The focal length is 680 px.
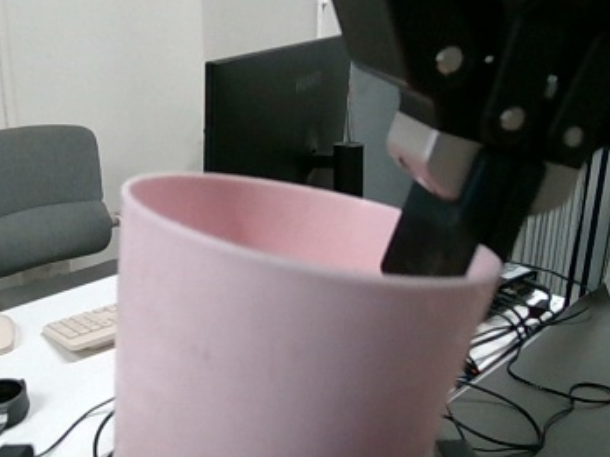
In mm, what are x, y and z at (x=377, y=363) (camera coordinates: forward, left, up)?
(133, -14, -26)

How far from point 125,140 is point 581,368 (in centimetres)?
192.3

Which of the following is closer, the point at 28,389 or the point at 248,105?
the point at 248,105

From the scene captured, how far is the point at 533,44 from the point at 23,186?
83.66 inches

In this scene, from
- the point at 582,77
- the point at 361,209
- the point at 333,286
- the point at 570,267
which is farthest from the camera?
the point at 570,267

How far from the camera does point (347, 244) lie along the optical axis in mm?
210

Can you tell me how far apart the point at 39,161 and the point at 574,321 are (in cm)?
163.2

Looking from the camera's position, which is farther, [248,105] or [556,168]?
[248,105]

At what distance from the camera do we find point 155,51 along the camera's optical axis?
2524 millimetres

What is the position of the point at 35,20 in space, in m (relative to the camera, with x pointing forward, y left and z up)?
(2.171, 0.876, 0.679)

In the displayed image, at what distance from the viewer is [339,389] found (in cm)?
13.3

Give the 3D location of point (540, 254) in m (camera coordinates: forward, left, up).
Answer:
(1.260, -0.432, -0.048)

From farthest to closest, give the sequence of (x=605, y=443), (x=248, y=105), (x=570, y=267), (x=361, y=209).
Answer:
(x=570, y=267) > (x=605, y=443) > (x=248, y=105) > (x=361, y=209)

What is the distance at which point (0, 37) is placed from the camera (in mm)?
2099

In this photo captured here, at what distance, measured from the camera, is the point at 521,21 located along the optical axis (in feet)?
0.467

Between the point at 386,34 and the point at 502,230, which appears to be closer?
the point at 386,34

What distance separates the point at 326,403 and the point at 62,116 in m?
2.373

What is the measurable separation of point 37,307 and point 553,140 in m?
1.185

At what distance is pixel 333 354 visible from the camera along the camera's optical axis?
13.0 centimetres

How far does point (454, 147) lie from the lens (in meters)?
0.157

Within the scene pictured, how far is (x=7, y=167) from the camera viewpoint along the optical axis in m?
2.026

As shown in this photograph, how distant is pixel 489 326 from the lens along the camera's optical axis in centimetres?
110.6
